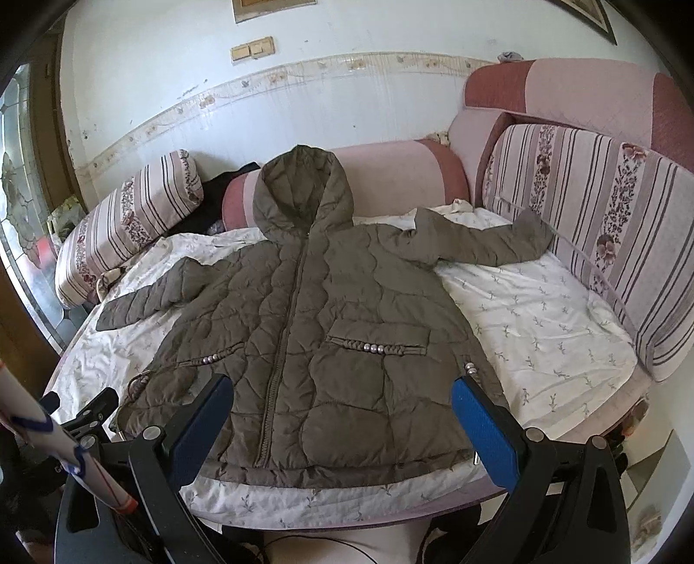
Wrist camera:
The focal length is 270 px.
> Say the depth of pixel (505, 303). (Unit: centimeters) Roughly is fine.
I'd say 41 centimeters.
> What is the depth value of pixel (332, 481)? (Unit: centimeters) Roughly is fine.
About 23 centimeters from the camera.
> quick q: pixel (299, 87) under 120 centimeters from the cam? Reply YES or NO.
YES
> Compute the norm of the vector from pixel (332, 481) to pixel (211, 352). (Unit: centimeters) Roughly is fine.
28 centimeters or so.
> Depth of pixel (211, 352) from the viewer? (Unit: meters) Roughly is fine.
Depth: 0.39 meters.
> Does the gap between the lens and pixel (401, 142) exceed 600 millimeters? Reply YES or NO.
YES
